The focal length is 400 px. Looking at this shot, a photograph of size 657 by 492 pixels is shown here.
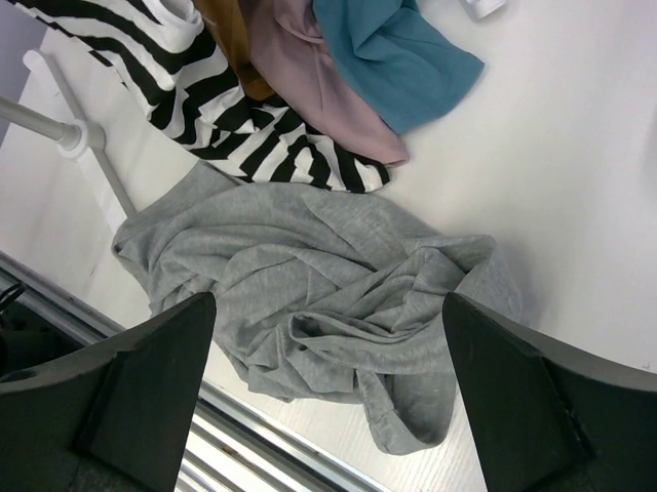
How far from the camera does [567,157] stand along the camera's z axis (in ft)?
1.129

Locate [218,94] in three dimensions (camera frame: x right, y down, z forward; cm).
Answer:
(-9.8, -13.3, 34.2)

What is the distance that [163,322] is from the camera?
0.112 m

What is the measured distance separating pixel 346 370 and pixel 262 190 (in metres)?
0.195

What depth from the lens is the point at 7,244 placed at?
0.588 meters

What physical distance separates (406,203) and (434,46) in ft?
0.505

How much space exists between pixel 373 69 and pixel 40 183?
1.668 ft

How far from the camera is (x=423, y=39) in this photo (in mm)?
390

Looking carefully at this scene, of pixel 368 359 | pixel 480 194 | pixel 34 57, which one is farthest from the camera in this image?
pixel 34 57

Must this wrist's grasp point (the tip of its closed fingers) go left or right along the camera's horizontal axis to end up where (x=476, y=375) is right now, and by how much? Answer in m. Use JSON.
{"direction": "right", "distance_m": 0.044}

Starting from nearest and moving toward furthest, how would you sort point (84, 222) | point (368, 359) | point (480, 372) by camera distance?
point (480, 372)
point (368, 359)
point (84, 222)

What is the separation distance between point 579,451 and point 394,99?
365 mm

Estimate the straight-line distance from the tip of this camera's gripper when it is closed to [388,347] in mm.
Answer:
180

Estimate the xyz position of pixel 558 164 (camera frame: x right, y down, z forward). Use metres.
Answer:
(0.196, -0.075, 0.346)

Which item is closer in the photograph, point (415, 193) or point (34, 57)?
point (415, 193)

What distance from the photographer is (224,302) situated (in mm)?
391

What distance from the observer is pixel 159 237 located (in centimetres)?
45.4

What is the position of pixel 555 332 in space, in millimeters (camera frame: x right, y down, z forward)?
(185, 68, 330)

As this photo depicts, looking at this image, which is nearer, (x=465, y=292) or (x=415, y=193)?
(x=465, y=292)

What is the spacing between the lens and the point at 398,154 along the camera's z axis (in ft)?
1.256

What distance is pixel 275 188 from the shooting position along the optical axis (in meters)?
0.403

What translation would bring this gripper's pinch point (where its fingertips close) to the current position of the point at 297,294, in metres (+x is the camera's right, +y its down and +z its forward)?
(-0.032, 0.023, 0.236)

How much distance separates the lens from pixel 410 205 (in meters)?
0.387

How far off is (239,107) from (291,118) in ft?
0.183

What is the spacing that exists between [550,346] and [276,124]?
0.352 meters

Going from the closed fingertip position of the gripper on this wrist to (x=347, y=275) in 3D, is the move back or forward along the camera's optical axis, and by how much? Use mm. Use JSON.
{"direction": "forward", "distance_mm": 225}

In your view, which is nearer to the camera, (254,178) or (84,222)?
(254,178)
